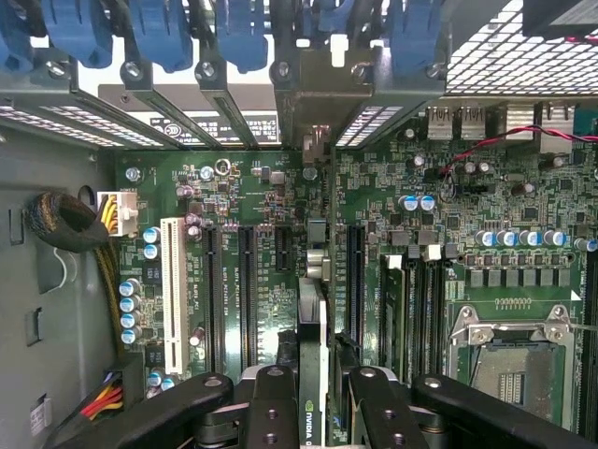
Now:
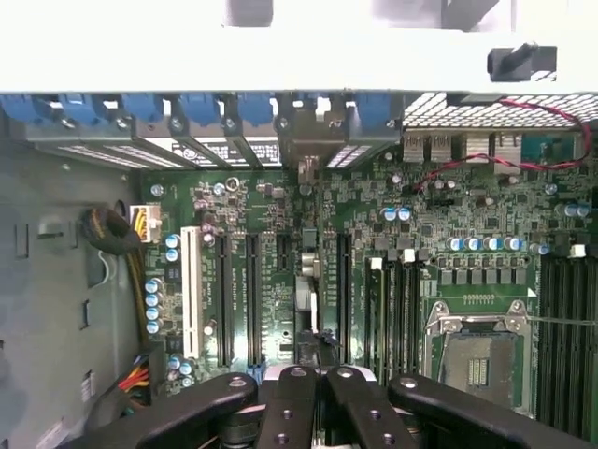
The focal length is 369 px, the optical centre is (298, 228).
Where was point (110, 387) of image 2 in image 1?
[70, 415]
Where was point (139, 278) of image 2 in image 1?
[112, 278]
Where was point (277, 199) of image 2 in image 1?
[275, 185]
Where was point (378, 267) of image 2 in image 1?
[397, 265]
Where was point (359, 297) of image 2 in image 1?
[373, 301]
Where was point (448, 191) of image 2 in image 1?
[478, 175]
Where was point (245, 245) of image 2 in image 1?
[238, 240]
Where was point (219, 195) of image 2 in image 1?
[206, 181]
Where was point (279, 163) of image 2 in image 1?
[279, 141]
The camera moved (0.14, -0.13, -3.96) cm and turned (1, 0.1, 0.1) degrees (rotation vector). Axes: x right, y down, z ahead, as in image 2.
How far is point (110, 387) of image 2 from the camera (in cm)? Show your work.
Same point in image 1: (70, 415)
Lens distortion: small
With the camera's turn undone = (70, 415) rotated by (-1, -0.1, -0.1) degrees = (67, 424)
Disparity in x = 67 − 110 = -43 px
Pixels from centre = 67 − 298 = -231 px
Depth = (focal length × move right − pixels from centre × move ahead) ÷ disparity = (369 × 0.14 − (-231) × (-3.96)) ÷ (-43) = (51.66 − 914.76) ÷ (-43) = -863.1 ÷ (-43) = 20.1 cm
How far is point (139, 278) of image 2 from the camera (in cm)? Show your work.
Same point in image 1: (112, 278)
Lens distortion: small
With the camera's turn undone = (112, 278) rotated by (-1, -0.1, -0.1) degrees = (111, 285)
Disparity in x = 111 − 139 = -28 px
Pixels from centre = 111 − 298 = -187 px
Depth = (focal length × move right − pixels from centre × move ahead) ÷ disparity = (369 × 0.14 − (-187) × (-3.96)) ÷ (-28) = (51.66 − 740.52) ÷ (-28) = -688.86 ÷ (-28) = 24.6 cm
